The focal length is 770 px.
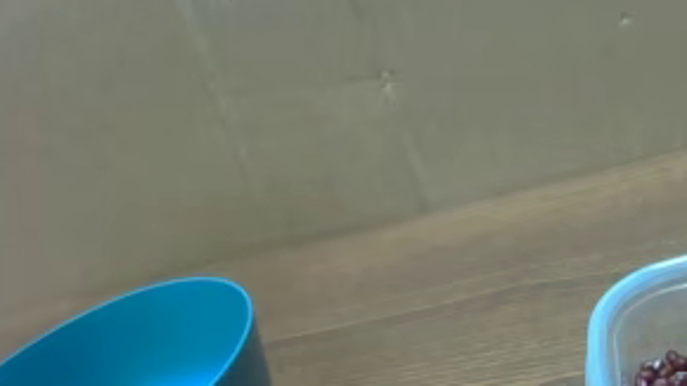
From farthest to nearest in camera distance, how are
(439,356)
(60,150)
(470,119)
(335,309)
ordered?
(60,150) > (470,119) > (335,309) > (439,356)

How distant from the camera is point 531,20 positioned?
565mm

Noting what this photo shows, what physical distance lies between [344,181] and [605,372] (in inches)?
16.12

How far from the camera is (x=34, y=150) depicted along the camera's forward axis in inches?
29.09

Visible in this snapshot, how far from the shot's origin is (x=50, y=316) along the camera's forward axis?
776mm

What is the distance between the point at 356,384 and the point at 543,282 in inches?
5.28

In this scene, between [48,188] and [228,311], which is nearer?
[228,311]

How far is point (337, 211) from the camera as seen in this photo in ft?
2.215

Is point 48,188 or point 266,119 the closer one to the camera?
point 266,119

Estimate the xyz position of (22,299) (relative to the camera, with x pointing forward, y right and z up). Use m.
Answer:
(0.817, -0.319, -0.109)

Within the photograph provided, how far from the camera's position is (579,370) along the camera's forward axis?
0.387 metres

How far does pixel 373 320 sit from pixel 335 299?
2.31 inches

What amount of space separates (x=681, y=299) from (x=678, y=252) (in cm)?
15.0

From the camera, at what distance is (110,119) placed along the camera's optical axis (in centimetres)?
70.4

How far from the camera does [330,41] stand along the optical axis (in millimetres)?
617

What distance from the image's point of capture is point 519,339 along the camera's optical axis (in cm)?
43.3

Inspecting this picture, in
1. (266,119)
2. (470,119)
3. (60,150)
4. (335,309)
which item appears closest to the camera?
(335,309)

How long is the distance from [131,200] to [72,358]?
314mm

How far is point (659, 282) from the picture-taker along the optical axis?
311 mm

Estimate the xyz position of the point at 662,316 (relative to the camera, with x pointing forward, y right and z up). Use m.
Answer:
(0.313, 0.137, -0.053)

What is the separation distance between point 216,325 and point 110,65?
34.5 centimetres

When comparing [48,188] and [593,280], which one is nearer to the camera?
[593,280]

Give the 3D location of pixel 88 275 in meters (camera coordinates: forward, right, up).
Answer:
(0.782, -0.243, -0.082)
